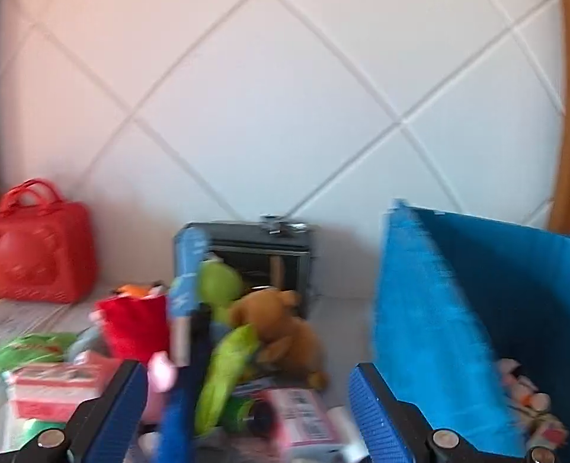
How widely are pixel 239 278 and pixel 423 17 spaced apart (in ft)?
2.271

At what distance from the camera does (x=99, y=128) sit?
747 mm

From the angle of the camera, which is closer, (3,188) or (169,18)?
(169,18)

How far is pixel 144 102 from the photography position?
731 mm

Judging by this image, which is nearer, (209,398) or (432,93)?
(209,398)

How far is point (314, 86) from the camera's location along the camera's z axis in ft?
2.374

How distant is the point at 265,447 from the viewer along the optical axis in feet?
1.390

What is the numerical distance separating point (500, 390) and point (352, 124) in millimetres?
661

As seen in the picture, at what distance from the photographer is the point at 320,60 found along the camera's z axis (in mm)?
705

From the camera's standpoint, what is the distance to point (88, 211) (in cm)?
77.2

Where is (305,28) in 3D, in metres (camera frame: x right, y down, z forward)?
(0.053, -0.427, 0.683)

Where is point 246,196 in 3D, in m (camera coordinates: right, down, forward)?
(-0.085, -0.078, 0.800)

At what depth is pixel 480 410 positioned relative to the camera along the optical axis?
0.165m

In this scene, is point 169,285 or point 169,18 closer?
point 169,18

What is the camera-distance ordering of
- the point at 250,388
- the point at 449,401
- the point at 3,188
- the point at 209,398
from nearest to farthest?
the point at 449,401 < the point at 209,398 < the point at 250,388 < the point at 3,188

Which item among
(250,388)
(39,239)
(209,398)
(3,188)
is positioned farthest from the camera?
(3,188)

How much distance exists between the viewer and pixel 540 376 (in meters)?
0.530

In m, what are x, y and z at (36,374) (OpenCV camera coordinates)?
(-0.297, 0.167, 0.338)

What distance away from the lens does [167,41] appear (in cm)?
68.8

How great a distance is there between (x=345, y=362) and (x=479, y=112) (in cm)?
62.4

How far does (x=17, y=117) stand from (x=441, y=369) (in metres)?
1.019

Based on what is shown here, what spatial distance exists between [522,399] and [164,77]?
0.935 meters

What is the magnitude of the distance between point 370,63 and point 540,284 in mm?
554
